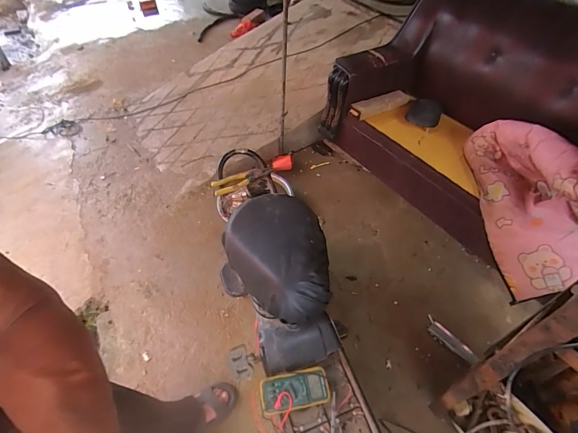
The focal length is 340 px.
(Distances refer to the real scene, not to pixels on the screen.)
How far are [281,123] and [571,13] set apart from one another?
138.1cm

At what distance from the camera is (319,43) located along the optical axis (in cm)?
251.5

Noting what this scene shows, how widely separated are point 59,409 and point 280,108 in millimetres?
2052

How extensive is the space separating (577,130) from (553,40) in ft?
1.275

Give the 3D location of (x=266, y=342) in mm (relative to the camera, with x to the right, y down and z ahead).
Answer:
(-67, 377, 1007)

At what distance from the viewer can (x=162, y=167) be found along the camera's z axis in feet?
6.799

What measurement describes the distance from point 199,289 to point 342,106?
117.6cm

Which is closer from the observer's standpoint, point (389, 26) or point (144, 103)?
point (389, 26)

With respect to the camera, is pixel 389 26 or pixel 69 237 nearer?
pixel 69 237

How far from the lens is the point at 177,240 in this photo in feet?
5.718

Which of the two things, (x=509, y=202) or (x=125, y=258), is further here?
(x=125, y=258)

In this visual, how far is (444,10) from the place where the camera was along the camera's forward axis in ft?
5.393

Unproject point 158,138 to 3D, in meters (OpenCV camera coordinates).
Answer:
(-0.886, -0.533, 2.281)

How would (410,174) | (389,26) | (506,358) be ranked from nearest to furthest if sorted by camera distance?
(506,358) → (410,174) → (389,26)

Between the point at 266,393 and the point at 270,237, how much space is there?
1.632 feet

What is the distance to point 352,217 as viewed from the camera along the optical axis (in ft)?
5.811

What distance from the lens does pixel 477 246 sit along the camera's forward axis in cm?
144.8

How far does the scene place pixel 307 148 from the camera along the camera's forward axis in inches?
85.12

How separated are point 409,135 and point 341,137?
15.40 inches

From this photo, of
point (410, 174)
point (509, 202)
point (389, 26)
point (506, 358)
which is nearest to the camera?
point (506, 358)

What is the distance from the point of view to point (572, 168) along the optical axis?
1.148 meters

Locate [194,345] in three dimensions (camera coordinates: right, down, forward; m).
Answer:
(-0.382, 0.523, 1.365)

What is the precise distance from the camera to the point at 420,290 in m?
1.490
